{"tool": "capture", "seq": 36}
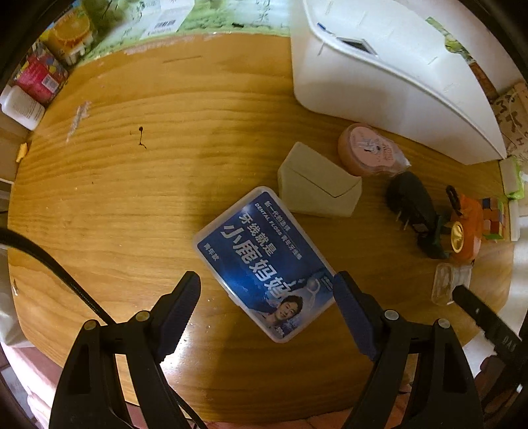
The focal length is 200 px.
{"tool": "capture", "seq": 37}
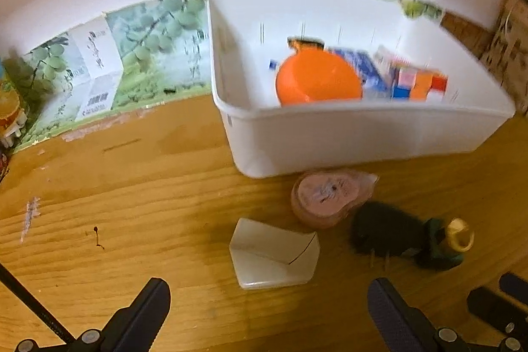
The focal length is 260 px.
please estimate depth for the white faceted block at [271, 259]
Approximately 166 mm.
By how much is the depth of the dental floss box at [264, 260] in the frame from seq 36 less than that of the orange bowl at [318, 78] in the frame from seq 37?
72 mm.
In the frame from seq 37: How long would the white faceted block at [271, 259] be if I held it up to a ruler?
Approximately 57 mm.
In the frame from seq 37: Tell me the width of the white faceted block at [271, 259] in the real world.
Approximately 41 mm.
